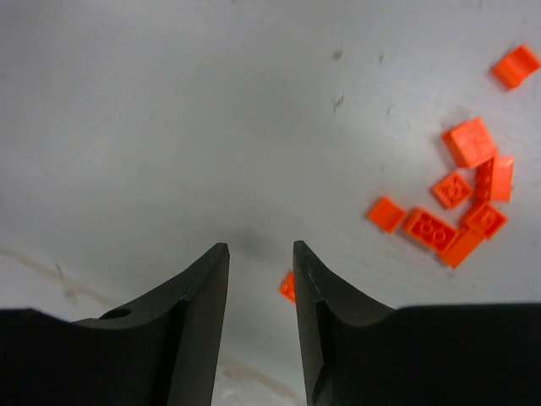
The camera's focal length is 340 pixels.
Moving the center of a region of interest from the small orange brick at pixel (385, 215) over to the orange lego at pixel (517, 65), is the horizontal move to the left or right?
right
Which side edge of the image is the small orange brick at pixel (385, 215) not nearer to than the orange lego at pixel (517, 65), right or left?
right
